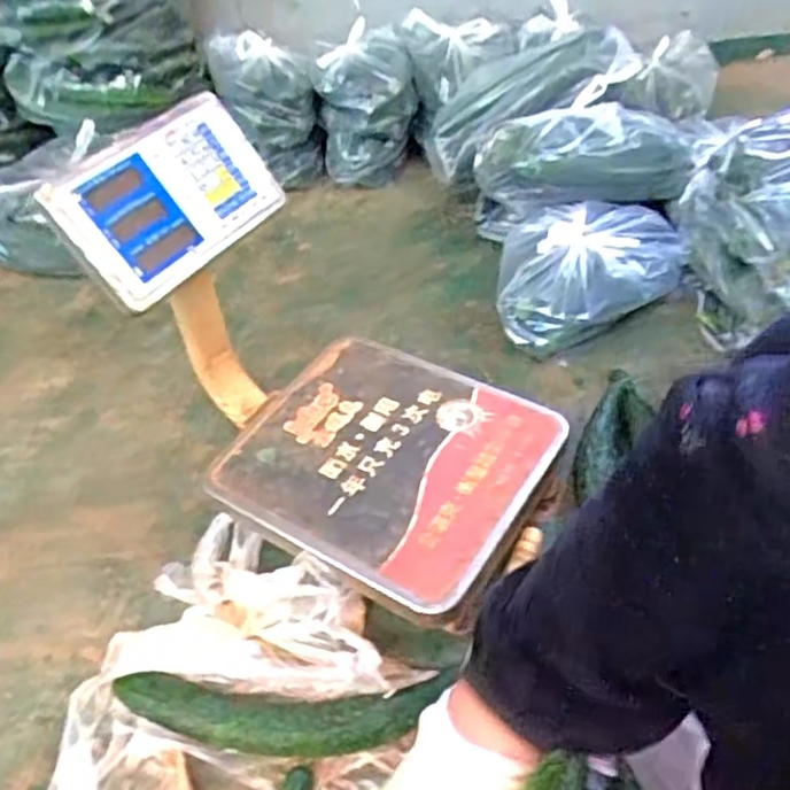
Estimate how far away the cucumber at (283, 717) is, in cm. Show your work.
Edges: (112, 685), (451, 681)
Actual size ≈ 32.9 cm
Size in pixels = √((451 − 112)² + (685 − 681)²) = 339 px
Focal length ≈ 760 px
Depth = focal length × actual size / size in pixels = 760 × 32.9 / 339 = 73.8 cm
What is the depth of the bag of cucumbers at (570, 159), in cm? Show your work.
Edges: (475, 156), (691, 153)
Actual size ≈ 33.5 cm
Size in pixels = √((691 − 475)² + (156 − 153)²) = 216 px
Depth = focal length × actual size / size in pixels = 760 × 33.5 / 216 = 117.9 cm
